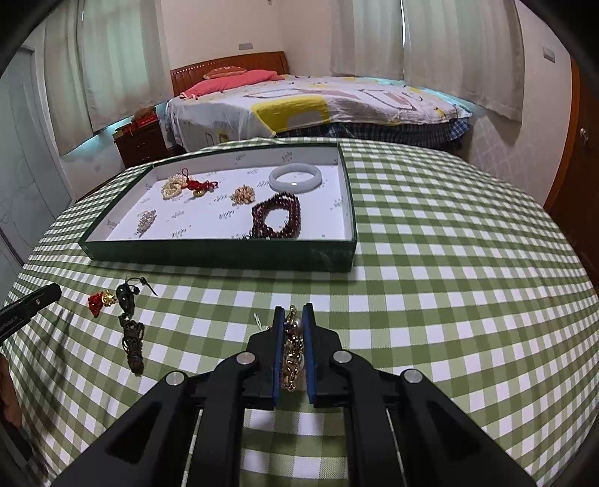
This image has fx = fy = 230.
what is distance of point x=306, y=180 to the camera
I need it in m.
0.264 m.
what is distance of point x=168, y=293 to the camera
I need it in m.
0.180 m.
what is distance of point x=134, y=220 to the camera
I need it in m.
0.273 m.
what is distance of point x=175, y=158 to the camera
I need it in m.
0.331 m.
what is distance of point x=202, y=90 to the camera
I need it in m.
1.479 m.
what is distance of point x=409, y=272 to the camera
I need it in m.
0.175 m.
